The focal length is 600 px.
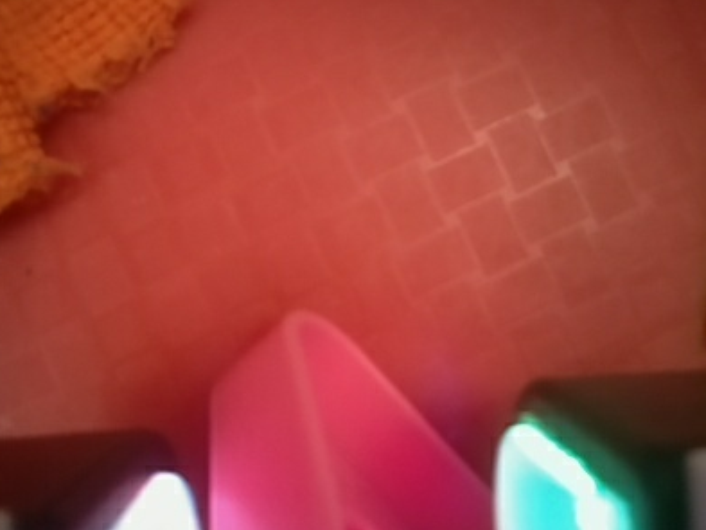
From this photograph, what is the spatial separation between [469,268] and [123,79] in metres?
0.05

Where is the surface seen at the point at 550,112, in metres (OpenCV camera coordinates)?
(0.026, -0.020, 0.078)

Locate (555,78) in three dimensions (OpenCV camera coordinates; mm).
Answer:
(27, -25, 78)

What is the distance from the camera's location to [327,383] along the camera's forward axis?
7.4 centimetres

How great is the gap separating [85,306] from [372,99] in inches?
1.80

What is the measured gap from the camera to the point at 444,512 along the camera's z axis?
75 mm

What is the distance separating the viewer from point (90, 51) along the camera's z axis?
0.07 meters

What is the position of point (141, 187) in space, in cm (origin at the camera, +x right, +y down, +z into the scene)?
(-2.7, -1.0, 7.6)

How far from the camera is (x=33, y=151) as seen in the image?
7.0cm

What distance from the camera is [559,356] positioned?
76mm

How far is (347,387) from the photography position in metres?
0.07

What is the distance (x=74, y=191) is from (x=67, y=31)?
0.02 meters

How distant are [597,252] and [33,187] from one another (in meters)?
0.07

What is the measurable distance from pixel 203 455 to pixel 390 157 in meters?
0.04

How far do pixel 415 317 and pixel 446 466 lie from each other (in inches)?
0.76

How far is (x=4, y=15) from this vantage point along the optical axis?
0.237ft

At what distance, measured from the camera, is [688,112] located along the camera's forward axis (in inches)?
3.08

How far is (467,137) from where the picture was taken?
0.253 ft
